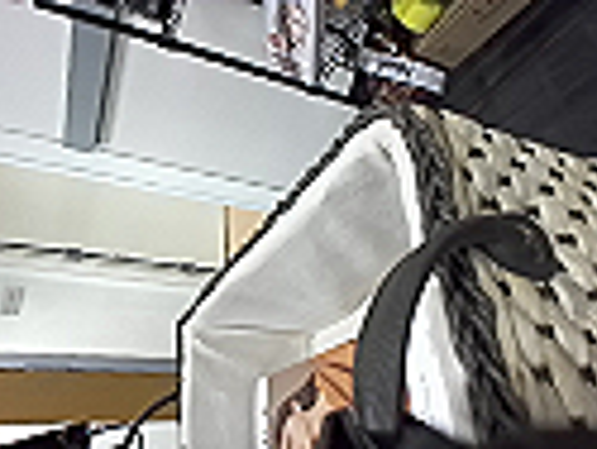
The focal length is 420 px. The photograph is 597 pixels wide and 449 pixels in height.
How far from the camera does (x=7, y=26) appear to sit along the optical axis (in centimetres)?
129.5

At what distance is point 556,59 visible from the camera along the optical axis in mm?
1122

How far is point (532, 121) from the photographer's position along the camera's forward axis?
116.1cm

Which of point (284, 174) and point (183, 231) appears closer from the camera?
point (284, 174)

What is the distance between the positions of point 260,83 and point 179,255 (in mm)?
1835

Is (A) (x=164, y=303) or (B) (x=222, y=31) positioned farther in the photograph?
(A) (x=164, y=303)

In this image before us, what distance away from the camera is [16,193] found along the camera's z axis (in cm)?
239.9

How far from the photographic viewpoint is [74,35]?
1304 millimetres

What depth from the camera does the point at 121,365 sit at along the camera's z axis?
1365 millimetres

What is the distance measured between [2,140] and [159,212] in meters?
1.123

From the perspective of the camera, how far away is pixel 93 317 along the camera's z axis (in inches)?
108.08

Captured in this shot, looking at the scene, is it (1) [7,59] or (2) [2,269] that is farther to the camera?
(2) [2,269]

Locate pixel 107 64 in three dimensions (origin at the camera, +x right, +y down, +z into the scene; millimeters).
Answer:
(-655, -549, 1431)

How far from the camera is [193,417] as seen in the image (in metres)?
0.499

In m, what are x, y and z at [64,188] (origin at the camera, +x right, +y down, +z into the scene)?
(-1.358, -0.207, 2.417)

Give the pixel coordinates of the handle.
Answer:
(413,298)

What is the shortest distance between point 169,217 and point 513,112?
217.3 centimetres

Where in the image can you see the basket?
(585, 308)

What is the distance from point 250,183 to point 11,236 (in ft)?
5.611
